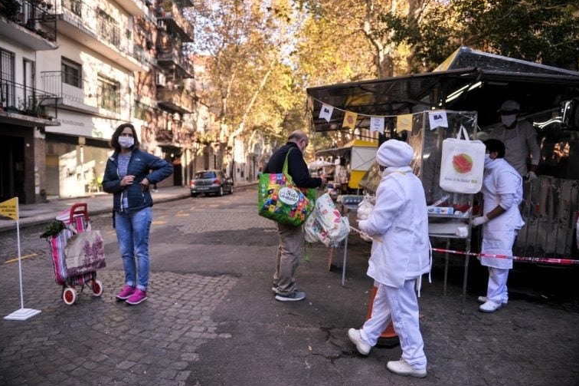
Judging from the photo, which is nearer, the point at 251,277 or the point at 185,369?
the point at 185,369

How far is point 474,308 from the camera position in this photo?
442cm

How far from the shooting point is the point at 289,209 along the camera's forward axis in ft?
13.3

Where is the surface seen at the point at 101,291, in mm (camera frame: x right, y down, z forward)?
(-2270, 1193, 4513)

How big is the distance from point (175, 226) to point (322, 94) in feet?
19.1

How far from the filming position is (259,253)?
6.89 meters

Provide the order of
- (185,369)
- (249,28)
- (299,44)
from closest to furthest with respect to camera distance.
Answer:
1. (185,369)
2. (299,44)
3. (249,28)

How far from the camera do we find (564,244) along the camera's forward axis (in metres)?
5.14

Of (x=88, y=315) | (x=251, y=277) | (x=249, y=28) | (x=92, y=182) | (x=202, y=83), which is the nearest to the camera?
(x=88, y=315)

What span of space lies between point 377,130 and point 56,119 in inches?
617

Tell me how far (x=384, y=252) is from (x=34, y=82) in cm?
1830

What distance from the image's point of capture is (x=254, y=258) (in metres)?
6.47

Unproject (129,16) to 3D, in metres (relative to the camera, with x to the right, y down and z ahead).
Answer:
(-10.44, -11.51, 24.40)

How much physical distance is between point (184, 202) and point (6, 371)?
16787 millimetres

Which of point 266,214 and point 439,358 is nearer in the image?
point 439,358

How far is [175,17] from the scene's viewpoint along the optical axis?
30589mm

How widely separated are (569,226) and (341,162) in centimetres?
1348

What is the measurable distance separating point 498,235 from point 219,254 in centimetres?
448

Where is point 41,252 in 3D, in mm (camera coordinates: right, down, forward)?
(-4633, 1117, 6983)

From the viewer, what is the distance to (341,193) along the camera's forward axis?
16041 mm

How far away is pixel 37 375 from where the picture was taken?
111 inches

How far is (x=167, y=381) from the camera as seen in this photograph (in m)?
2.77

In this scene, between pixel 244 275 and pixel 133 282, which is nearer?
pixel 133 282
